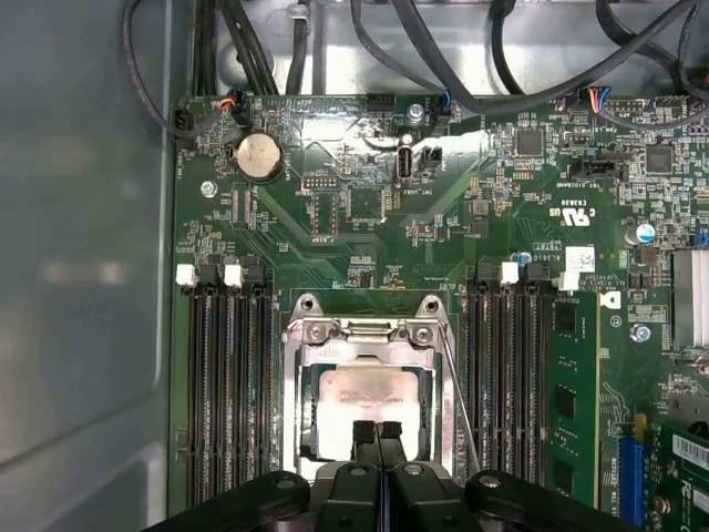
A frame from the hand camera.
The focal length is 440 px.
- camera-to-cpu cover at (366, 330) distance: 19.2 cm
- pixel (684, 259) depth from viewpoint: 18.8 cm
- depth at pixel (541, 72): 21.2 cm
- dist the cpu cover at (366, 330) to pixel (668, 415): 12.4 cm
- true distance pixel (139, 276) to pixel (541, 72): 20.7 cm
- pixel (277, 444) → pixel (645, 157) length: 21.0 cm
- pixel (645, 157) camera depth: 19.7 cm
